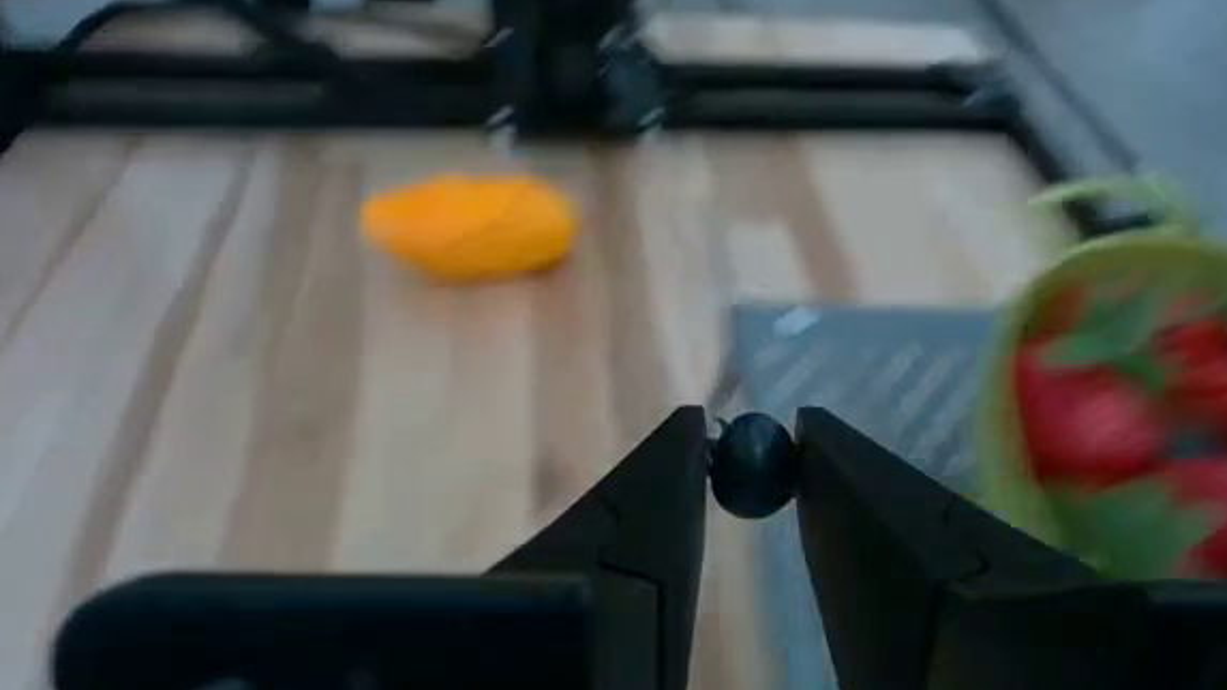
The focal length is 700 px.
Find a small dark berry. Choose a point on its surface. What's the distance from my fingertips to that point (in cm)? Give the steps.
Where the fingertips would meet: pixel (758, 437), depth: about 10.9 cm
Small dark berry: pixel (750, 463), depth: about 10.2 cm
Forward = object depth - fingertip depth = 10.2 - 10.9 = -0.7 cm
Right of the fingertips: about -0.2 cm
Down from the fingertips: about 0.3 cm
Total distance = sqrt(forward^2 + right^2 + down^2) = sqrt((-0.7)^2 + (-0.2)^2 + 0.3^2) = 0.8 cm
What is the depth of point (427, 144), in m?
0.49
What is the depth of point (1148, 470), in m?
0.14
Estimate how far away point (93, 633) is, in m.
0.04
